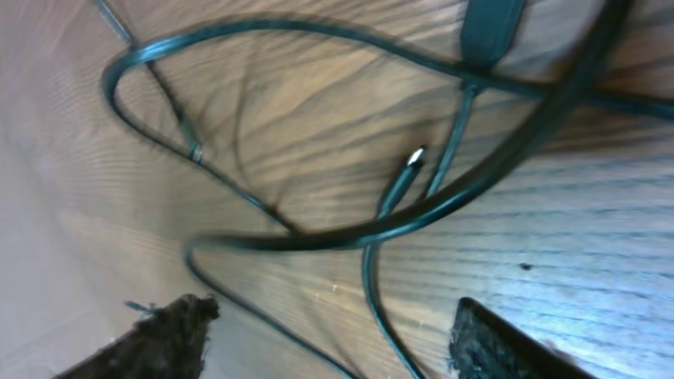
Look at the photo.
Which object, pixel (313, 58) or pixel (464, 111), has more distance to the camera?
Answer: pixel (313, 58)
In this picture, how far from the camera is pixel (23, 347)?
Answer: 0.607 m
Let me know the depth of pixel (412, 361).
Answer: 0.188 m
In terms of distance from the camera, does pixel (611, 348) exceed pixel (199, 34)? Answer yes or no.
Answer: no
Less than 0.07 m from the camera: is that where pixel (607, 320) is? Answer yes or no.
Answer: no
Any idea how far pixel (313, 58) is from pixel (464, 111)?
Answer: 0.071 m
